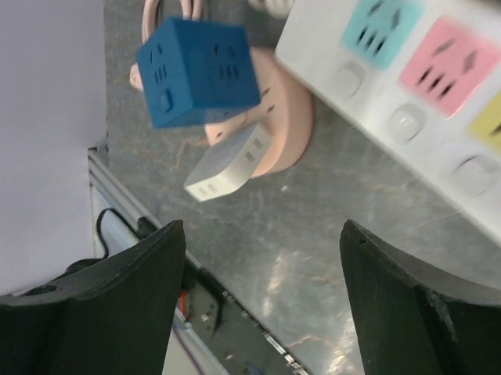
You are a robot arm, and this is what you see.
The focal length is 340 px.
Right or left: which direction should I push the pink socket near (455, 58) to close its gap with the photo's centre line? -> left
Camera's view: is rightward or leftward the way to push the blue cube near (192, 56) so it ends up touching the pink socket? -> rightward
If a printer prints this photo starting from its top edge, which of the blue cube near (192, 56) or the white plug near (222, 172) gets printed first? -> the blue cube
